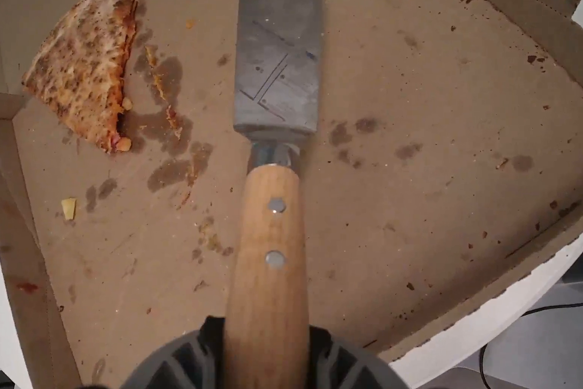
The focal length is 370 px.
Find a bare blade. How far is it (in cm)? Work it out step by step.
Pixel: (278, 63)
Opposite edges: (236, 65), (321, 68)
Apparent span = sqrt((321 - 236)^2 + (68 - 65)^2) = 85 px
Physical span: about 5.2 cm
Depth = focal length * physical span / apparent span = 370 * 5.2 / 85 = 22.6 cm
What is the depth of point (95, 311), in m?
0.30
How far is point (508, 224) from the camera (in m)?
0.19
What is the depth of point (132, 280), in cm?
28.6
